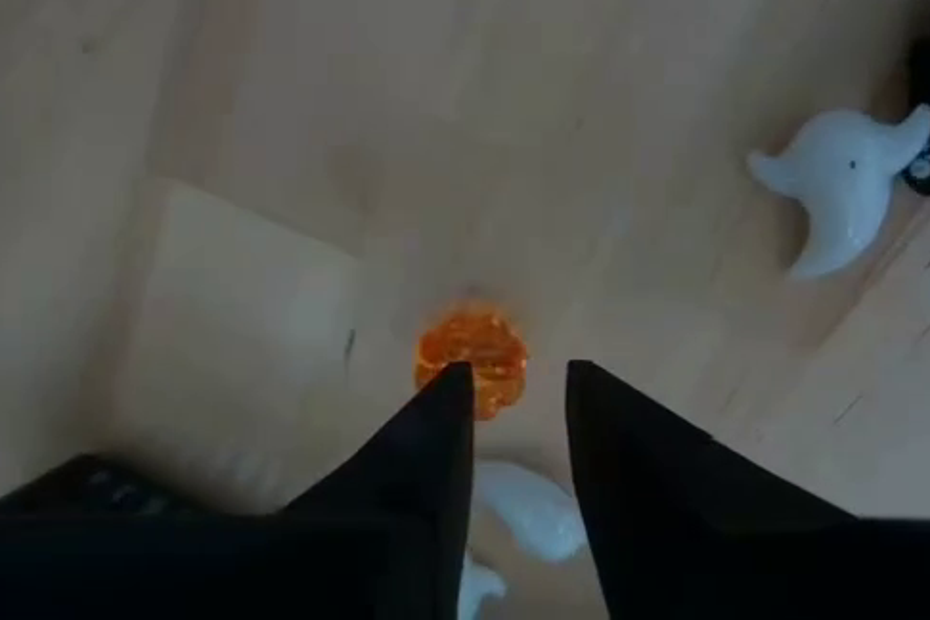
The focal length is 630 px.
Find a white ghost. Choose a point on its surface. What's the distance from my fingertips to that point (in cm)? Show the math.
Where the fingertips would meet: at (513, 384), depth: about 10.9 cm
White ghost: at (835, 171), depth: about 10.6 cm
Ahead = object depth - fingertip depth = 10.6 - 10.9 = -0.3 cm
Right of the fingertips: about 5.5 cm
Down from the fingertips: about -3.7 cm
Distance = sqrt(ahead^2 + right^2 + down^2) = sqrt((-0.3)^2 + 5.5^2 + (-3.7)^2) = 6.6 cm
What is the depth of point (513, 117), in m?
0.113
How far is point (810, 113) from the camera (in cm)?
10.8
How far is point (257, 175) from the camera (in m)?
0.122
